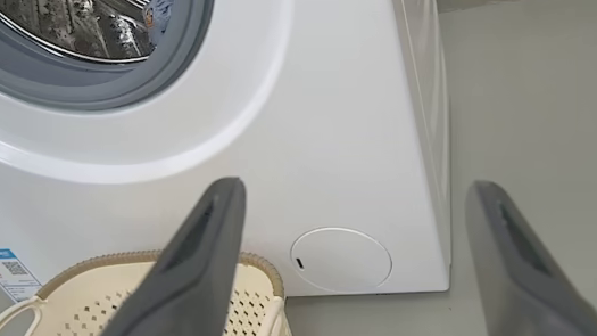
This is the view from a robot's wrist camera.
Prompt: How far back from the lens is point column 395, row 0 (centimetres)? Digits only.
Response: 39.1

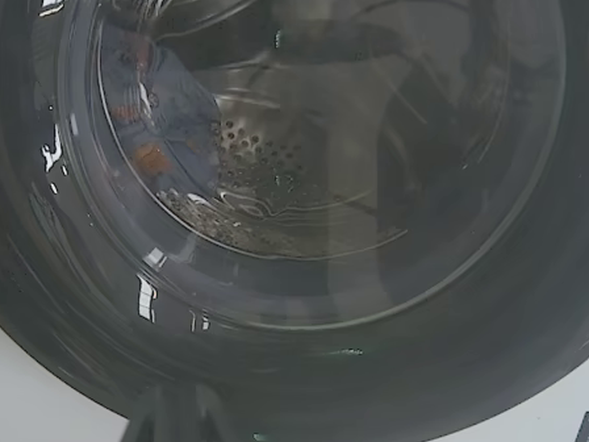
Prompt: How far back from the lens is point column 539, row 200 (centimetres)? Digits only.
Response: 39.8

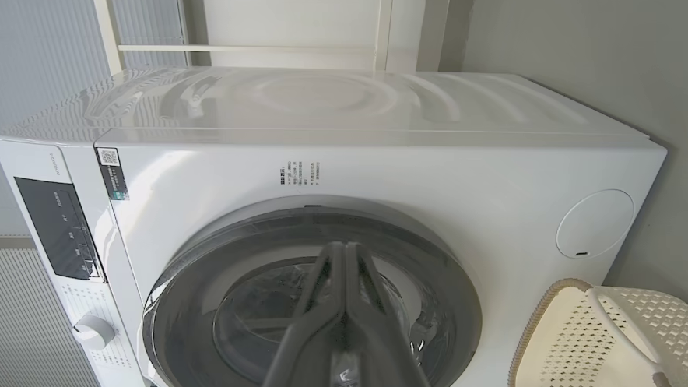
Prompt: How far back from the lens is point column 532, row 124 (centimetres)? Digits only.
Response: 49.9

